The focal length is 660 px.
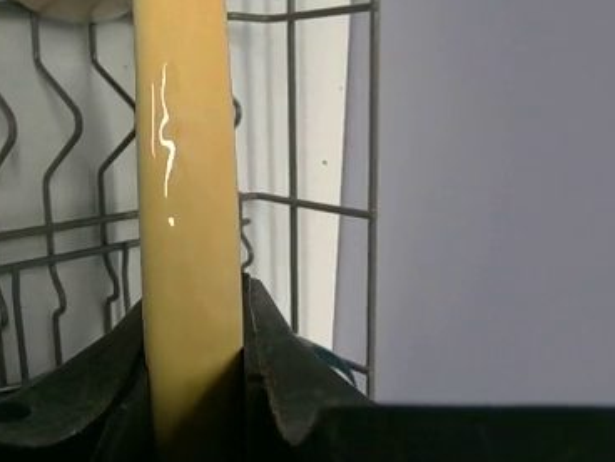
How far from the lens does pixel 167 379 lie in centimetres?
9.2

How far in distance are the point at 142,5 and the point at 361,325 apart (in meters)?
0.39

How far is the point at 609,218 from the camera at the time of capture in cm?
34.2

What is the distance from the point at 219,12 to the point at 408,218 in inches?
13.37

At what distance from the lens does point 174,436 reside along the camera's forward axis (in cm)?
9.3

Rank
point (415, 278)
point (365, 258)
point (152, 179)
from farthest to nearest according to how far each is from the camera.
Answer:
1. point (365, 258)
2. point (415, 278)
3. point (152, 179)

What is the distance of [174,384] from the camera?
92 mm

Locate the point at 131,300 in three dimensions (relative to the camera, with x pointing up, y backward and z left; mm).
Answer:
(-37, -343, 94)

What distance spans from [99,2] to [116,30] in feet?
0.14

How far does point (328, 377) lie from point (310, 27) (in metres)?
0.36

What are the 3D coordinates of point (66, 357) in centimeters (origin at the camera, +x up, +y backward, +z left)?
(-6.3, -32.0, 12.1)

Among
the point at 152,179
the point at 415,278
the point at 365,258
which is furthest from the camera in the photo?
the point at 365,258

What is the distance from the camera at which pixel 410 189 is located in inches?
16.57

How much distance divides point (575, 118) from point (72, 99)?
0.25m

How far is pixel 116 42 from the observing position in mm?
317

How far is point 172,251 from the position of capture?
9.1 cm

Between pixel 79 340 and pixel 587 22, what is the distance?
30.1 centimetres

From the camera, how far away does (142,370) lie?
9.0cm

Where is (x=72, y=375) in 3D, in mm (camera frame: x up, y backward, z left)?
(-19, -86, 31)

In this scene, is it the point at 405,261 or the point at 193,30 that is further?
the point at 405,261

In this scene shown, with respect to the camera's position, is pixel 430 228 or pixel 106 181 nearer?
pixel 106 181

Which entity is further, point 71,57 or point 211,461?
point 71,57

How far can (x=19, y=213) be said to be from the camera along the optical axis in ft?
0.96
